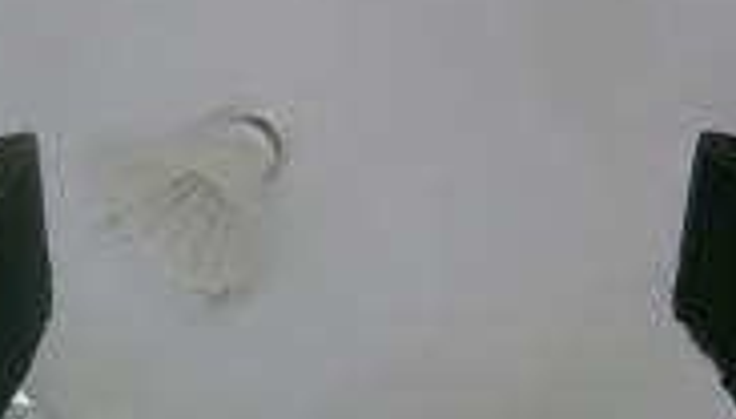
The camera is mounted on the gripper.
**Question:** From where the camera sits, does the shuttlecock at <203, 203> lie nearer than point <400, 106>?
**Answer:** Yes

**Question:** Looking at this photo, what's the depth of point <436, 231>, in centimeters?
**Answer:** Depth: 40.1 cm.

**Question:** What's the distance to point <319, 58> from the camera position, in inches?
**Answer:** 16.2 in or so.

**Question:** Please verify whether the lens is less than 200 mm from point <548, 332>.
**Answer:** No

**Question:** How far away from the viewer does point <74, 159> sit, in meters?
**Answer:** Around 0.348 m.

